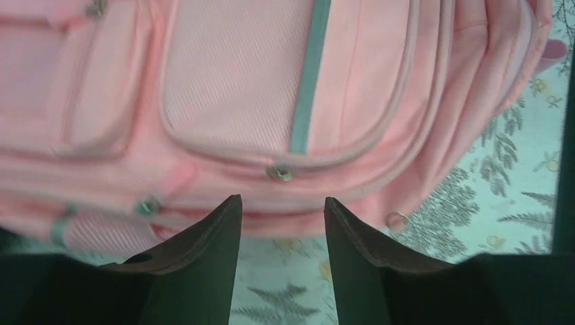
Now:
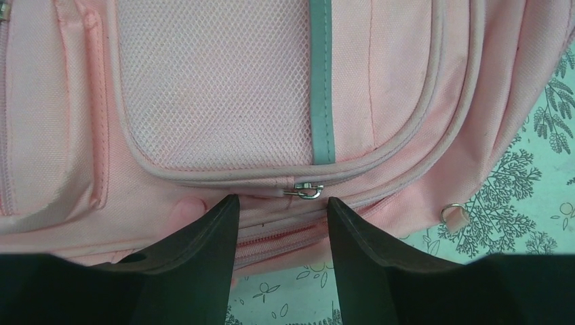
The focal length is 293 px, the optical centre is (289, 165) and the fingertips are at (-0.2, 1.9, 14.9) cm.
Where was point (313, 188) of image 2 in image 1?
[286, 171]
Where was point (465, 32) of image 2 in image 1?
[429, 83]
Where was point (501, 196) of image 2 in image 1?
[443, 220]
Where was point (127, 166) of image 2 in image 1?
[155, 128]
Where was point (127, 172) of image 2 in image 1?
[154, 132]
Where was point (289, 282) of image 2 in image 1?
[258, 253]
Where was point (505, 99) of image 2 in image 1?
[450, 137]
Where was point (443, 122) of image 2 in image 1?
[403, 147]
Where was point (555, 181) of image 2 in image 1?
[489, 217]
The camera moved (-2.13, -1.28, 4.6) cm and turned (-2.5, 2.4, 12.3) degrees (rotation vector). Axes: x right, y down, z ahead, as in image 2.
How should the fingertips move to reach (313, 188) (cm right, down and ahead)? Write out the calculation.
Match in image 1: (286, 171)
Lens distortion: small
Corrected for the turn = (286, 171) rotated by (2.5, -2.4, -12.3) degrees = (274, 160)
Disparity in x = 274 - 313 = -39 px
Pixels from centre = 274 - 289 = -15 px
Depth = (focal length × move right - pixels from centre × move ahead) / disparity = (293 × (-2.13) - (-15) × 4.6) / (-39) = (-624.09 - (-69)) / (-39) = -555.09 / (-39) = 14.2 cm
Right of the camera = (x - centre x) × depth / focal length = (313 - 289) × 14.2 / 293 = 1.2 cm
Down from the camera = (y - centre y) × depth / focal length = (188 - 165) × 14.2 / 293 = 1.1 cm
Offset = (right, down, depth) - fingertips = (1.2, 1.1, 14.2) - (-0.2, 1.9, 14.9) = (1.4, -0.8, -0.7) cm
Between the fingers? maybe
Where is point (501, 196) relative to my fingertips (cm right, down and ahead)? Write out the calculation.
Match in image 1: (443, 220)
Lens distortion: small
Corrected for the turn = (443, 220) rotated by (2.5, -2.4, -12.3) degrees = (434, 174)
Disparity in x = 434 - 501 = -67 px
Pixels from centre = 434 - 289 = 145 px
Depth = (focal length × move right - pixels from centre × move ahead) / disparity = (293 × (-2.13) - 145 × 4.6) / (-67) = (-624.09 - 667) / (-67) = -1291.09 / (-67) = 19.3 cm
Right of the camera ≈ 14.2 cm
Down from the camera ≈ 2.1 cm
Offset = (right, down, depth) - fingertips = (14.2, 2.1, 19.3) - (-0.2, 1.9, 14.9) = (14.4, 0.2, 4.4) cm
Between the fingers? no
